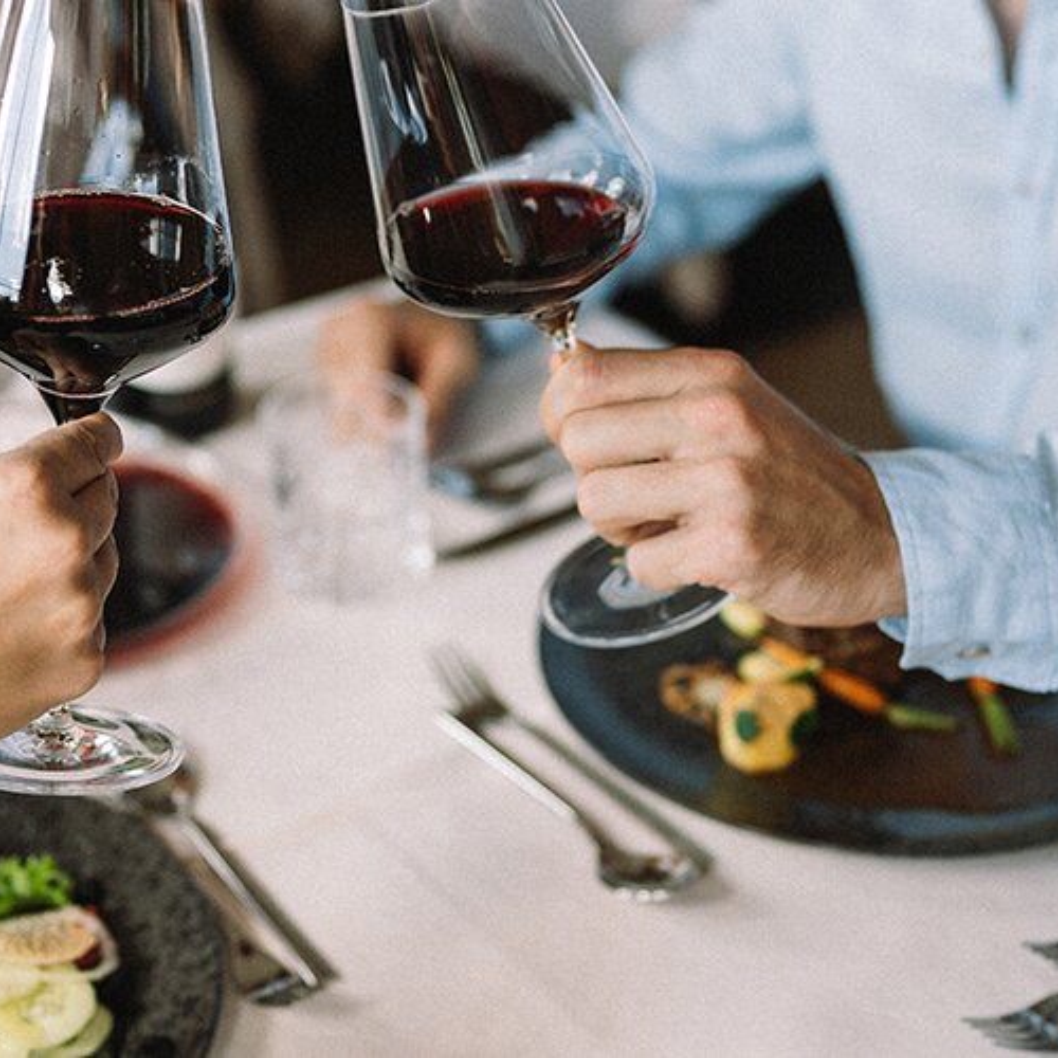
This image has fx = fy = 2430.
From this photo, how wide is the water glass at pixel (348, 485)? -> 7.5 cm.
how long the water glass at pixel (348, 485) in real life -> 10.9 cm.
